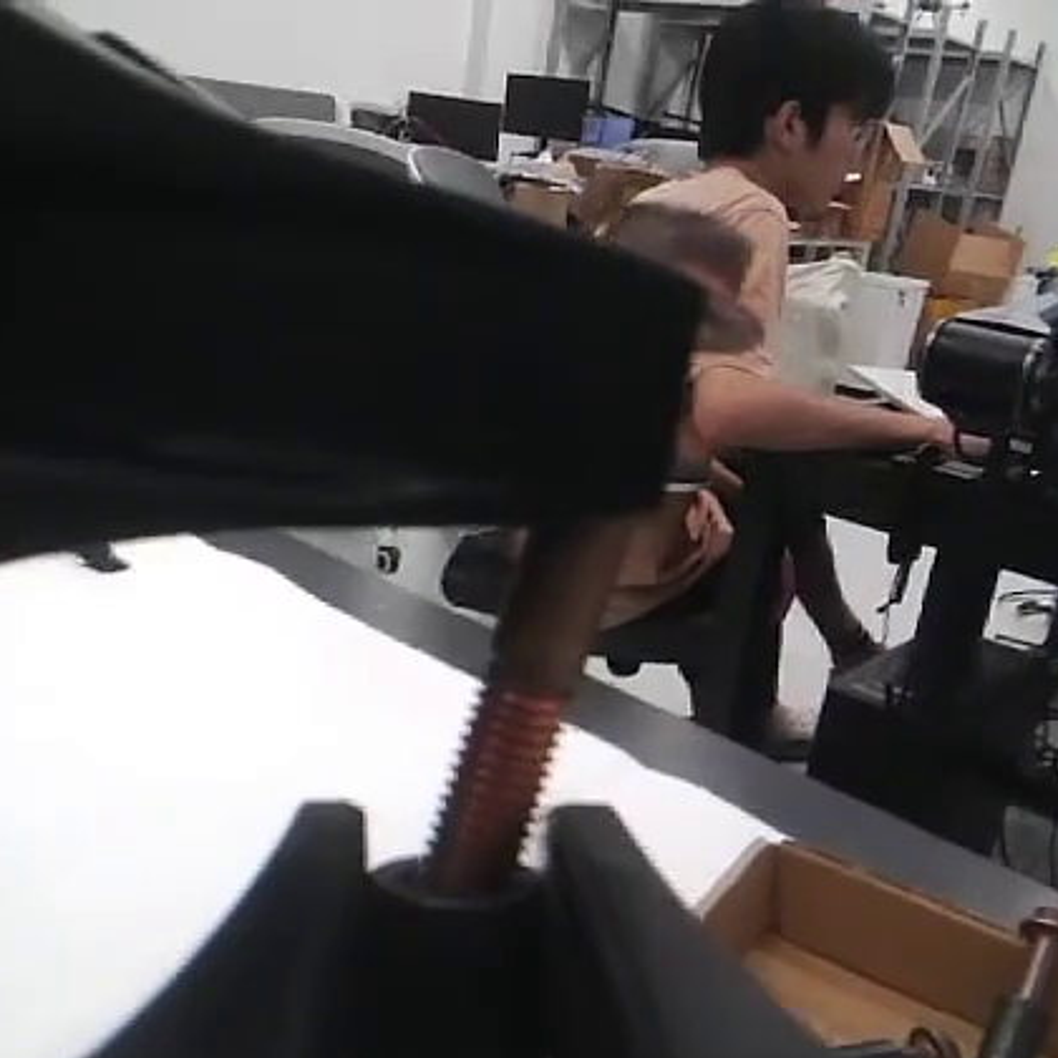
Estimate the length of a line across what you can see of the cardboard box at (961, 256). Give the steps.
Actual span ≈ 25.7 cm
Edges: (953, 295), (966, 233)
Span in the image = sqrt((966 - 953)^2 + (295 - 233)^2) = 63 px
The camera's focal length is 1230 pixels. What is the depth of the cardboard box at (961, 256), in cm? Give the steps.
Depth = focal length * actual span / span in the image = 1230 * 25.7 / 63 = 501.8 cm
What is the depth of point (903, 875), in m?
0.577
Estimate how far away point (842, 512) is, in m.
1.439
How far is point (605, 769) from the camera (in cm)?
63.3
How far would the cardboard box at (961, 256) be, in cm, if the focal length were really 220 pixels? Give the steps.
Depth = focal length * actual span / span in the image = 220 * 25.7 / 63 = 89.7 cm
